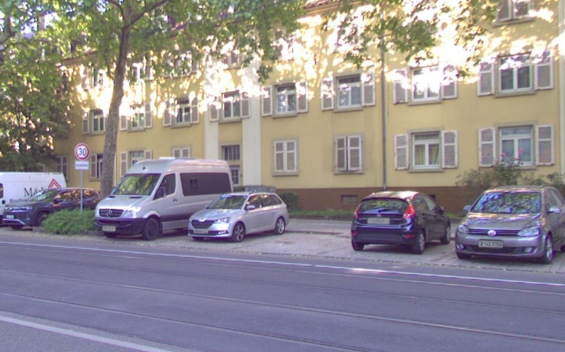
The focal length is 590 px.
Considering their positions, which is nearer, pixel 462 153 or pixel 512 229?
pixel 512 229

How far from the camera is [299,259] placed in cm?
1340

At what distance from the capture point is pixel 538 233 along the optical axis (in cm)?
1316

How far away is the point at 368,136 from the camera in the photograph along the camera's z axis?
28.9 meters

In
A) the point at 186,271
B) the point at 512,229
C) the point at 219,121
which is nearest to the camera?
the point at 186,271

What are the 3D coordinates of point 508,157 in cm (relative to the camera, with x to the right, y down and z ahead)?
(907, -75, 2659)

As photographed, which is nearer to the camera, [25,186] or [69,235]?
[69,235]

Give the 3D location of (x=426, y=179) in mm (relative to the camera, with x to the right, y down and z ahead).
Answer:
(6155, 124, 27645)

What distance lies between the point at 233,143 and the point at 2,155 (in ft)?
49.2

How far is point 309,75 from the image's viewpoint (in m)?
30.3

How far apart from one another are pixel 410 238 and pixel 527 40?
48.9 ft

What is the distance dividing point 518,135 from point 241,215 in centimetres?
1379

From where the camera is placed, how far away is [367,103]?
1136 inches

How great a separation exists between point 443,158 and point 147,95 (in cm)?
1741

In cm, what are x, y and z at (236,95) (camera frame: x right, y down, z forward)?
(-257, -436, 3282)

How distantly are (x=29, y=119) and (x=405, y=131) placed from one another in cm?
2281

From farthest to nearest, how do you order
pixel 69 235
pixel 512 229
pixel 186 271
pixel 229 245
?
1. pixel 69 235
2. pixel 229 245
3. pixel 512 229
4. pixel 186 271

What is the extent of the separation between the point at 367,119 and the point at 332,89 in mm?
2285

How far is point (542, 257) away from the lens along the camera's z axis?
43.0ft

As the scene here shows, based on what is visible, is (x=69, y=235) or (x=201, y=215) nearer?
(x=201, y=215)

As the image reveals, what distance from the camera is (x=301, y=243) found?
17972mm

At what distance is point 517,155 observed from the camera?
26278 mm

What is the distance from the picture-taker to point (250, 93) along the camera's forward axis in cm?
3168
